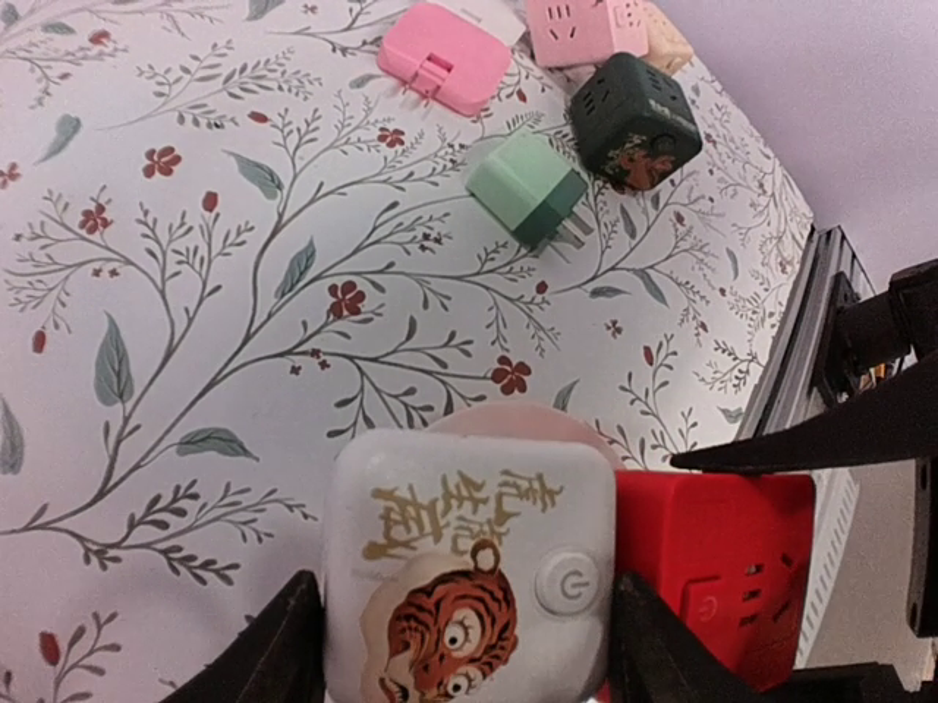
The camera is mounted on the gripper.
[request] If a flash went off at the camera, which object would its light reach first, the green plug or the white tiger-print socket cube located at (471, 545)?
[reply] The white tiger-print socket cube.
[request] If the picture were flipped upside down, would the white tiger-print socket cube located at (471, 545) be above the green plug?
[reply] Yes.
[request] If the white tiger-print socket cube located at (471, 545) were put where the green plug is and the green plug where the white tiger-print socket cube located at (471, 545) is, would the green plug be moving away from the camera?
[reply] No.
